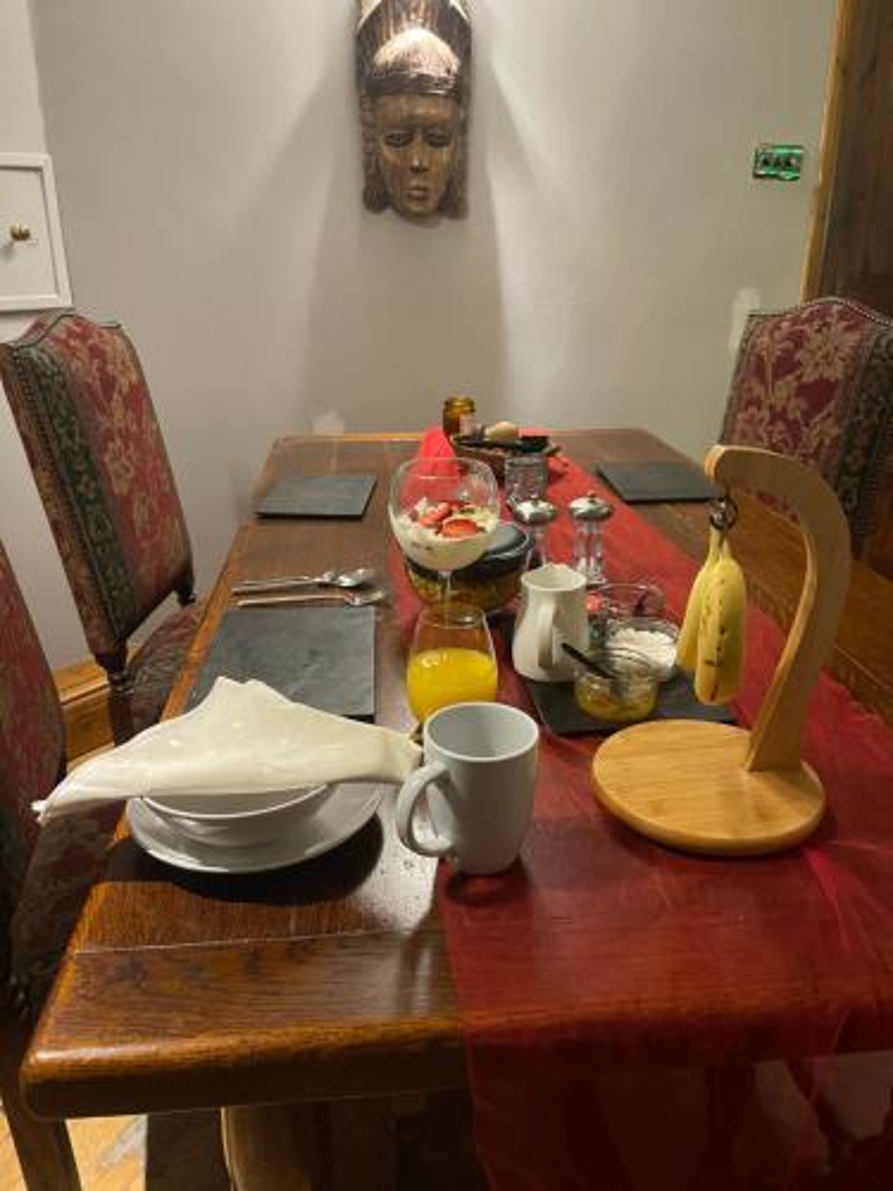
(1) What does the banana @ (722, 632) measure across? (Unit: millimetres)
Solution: 33 millimetres
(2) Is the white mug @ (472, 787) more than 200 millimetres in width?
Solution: no
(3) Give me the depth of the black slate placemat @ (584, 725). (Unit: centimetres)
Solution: 111.2 centimetres
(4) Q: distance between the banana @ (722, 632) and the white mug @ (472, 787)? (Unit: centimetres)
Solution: 23.2 centimetres
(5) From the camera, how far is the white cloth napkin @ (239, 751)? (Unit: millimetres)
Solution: 967 millimetres
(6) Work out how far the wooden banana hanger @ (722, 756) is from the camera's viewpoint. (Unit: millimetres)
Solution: 1034 millimetres
